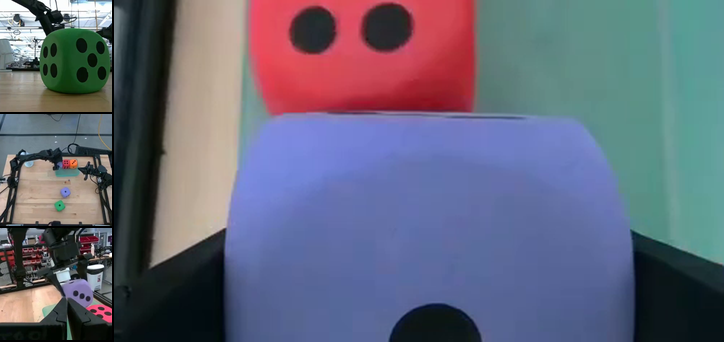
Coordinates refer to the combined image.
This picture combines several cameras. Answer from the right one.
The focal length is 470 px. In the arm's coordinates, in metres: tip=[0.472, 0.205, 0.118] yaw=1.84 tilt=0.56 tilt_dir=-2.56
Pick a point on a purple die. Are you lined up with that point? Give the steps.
Purple die: at (432, 274)
Where the gripper would land: (423, 239)
Offset right in the image ≈ 0.005 m
Offset up in the image ≈ -0.005 m
Image right, in the arm's axes = (cos(yaw), sin(yaw)) = (cos(1.84), sin(1.84)) = (-0.266, 0.964)
Image up, in the arm's axes = (-sin(yaw), cos(yaw)) = (-0.964, -0.266)
Move = offset right * image right + offset up * image up = 0.005 * (-0.266, 0.964) + (-0.005) * (-0.964, -0.266) = (0.003, 0.006) m
Target = tip + move = (0.472, 0.205) + (0.003, 0.006) = (0.475, 0.211) m
Distance to move = sqrt(0.003^2 + 0.006^2) = 0.007 m
Lined up (within 0.02 m)? 0.007 < 0.02, so yes
